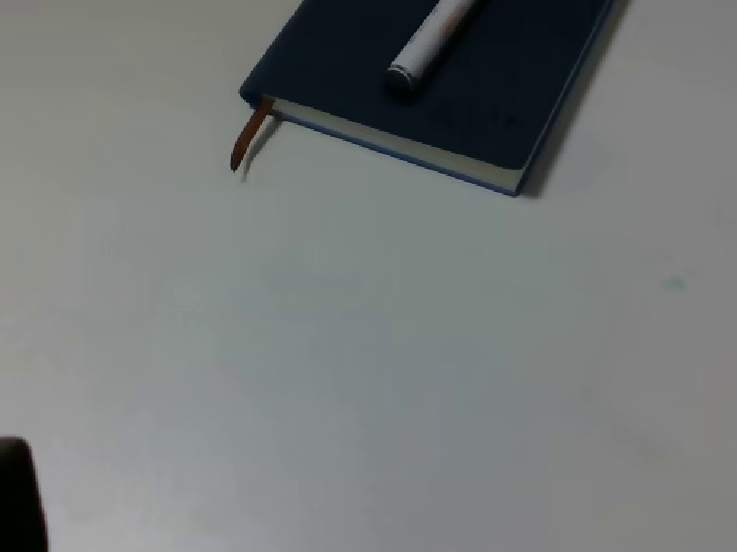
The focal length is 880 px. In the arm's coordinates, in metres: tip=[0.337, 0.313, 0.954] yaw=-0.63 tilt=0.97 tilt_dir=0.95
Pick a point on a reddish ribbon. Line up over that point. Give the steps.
Reddish ribbon: pixel (249, 137)
Going straight down, the gripper lands: below the image
Offset right in the image: about -0.064 m
Offset up in the image: about 0.249 m
Image right, in the arm's axes = (cos(yaw), sin(yaw)) = (cos(-0.63), sin(-0.63)) = (0.808, -0.589)
Image up, in the arm's axes = (-sin(yaw), cos(yaw)) = (0.589, 0.808)
Move = offset right * image right + offset up * image up = -0.064 * (0.808, -0.589) + 0.249 * (0.589, 0.808) = (0.095, 0.239) m
Goal = tip + move = (0.337, 0.313) + (0.095, 0.239) = (0.432, 0.552) m
Length of the move = sqrt(0.095^2 + 0.239^2) = 0.257 m
Lined up before moving (within 0.02 m)? 0.257 >= 0.02, so no
